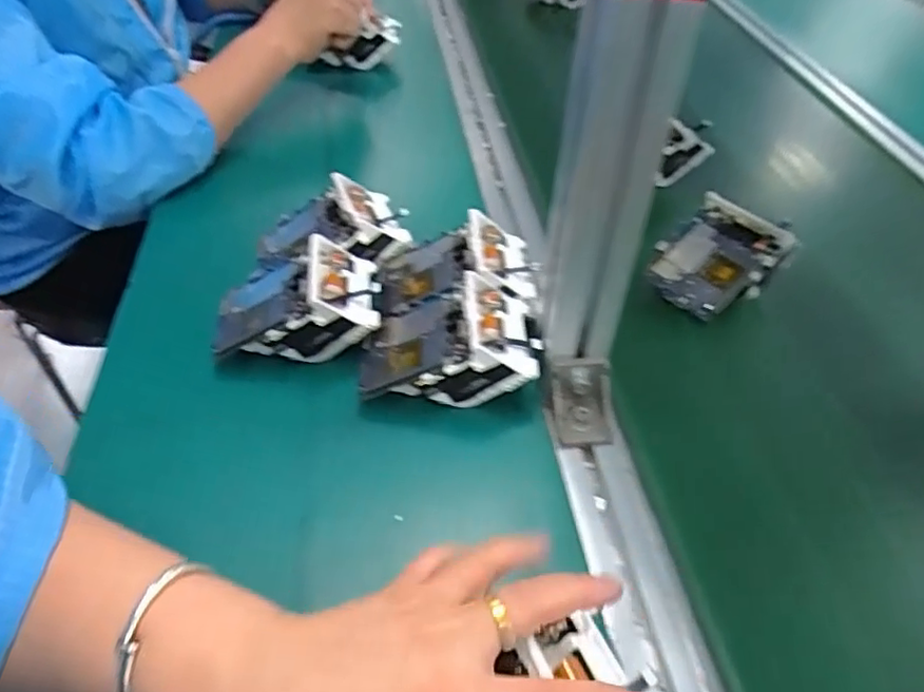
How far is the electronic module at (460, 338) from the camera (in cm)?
43.5
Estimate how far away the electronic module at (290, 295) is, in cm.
46.3
